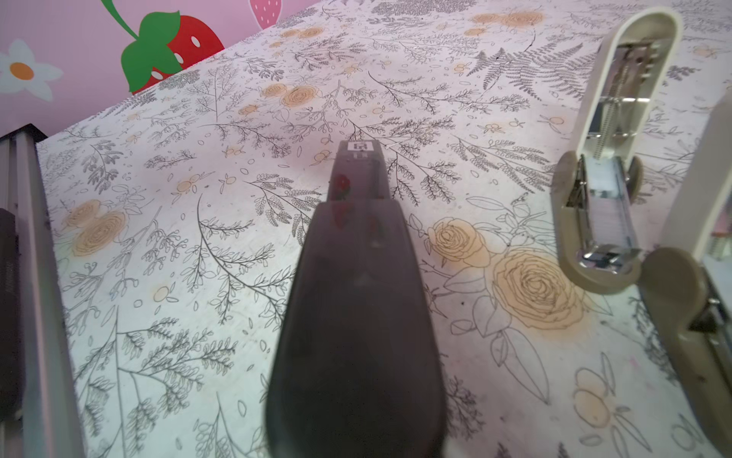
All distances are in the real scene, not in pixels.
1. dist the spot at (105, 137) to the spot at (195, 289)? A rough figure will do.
Approximately 11 in.
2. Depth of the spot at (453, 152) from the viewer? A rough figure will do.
Approximately 7 in.
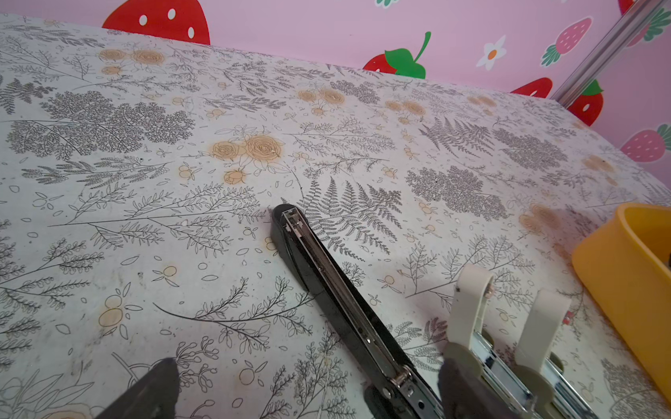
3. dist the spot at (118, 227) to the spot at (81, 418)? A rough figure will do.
Approximately 5 in.
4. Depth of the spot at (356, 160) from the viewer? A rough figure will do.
Approximately 13 in.
